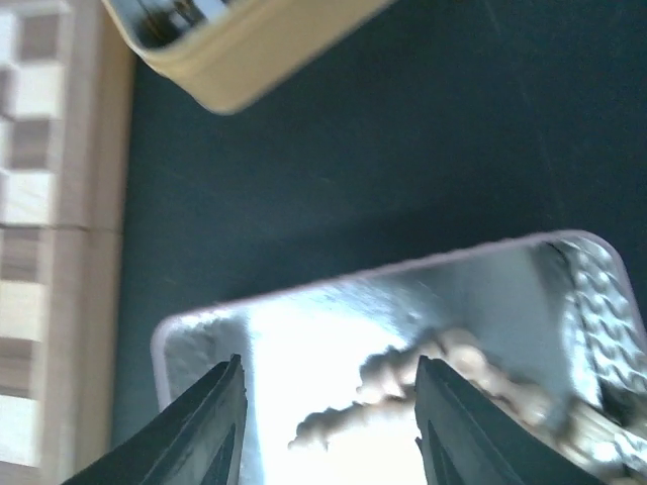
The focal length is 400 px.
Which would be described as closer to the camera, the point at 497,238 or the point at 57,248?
the point at 497,238

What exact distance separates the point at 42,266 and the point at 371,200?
0.561 feet

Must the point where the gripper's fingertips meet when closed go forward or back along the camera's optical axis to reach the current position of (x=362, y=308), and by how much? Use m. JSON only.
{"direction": "forward", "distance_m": 0.093}

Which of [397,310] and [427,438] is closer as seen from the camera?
[427,438]

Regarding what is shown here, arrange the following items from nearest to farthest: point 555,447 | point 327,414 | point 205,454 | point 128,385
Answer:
1. point 205,454
2. point 555,447
3. point 327,414
4. point 128,385

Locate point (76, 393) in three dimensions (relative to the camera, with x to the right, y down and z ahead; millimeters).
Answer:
(-121, 75, 195)

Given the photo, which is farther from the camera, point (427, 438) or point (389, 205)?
point (389, 205)

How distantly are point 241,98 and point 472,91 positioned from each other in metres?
0.114

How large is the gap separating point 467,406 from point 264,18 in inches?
6.35

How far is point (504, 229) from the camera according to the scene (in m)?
0.179

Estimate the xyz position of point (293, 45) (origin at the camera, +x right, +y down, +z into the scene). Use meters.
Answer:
(-0.012, -0.094, 0.187)

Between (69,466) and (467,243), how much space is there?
0.221 meters

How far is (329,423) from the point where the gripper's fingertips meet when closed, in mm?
106

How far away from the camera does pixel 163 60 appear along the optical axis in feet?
0.528

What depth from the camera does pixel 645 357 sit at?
0.124 meters

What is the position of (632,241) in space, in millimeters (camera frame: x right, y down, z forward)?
(134, -1, 167)

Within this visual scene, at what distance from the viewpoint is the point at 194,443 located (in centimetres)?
6.1

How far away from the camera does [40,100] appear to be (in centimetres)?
20.9

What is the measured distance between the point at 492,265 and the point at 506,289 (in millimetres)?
12

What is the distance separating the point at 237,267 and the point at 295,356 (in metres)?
0.054

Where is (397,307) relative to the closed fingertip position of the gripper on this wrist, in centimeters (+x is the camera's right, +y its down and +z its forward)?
(3.4, -0.3, 8.9)

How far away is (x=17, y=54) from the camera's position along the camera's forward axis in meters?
0.215

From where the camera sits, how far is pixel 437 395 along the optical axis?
0.253 feet

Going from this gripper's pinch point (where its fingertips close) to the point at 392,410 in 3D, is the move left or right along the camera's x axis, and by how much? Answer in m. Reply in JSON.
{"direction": "right", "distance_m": 0.030}

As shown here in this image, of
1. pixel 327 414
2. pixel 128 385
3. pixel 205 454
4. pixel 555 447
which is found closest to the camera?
pixel 205 454

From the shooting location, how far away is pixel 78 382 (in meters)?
0.196

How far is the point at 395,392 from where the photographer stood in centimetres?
17.4
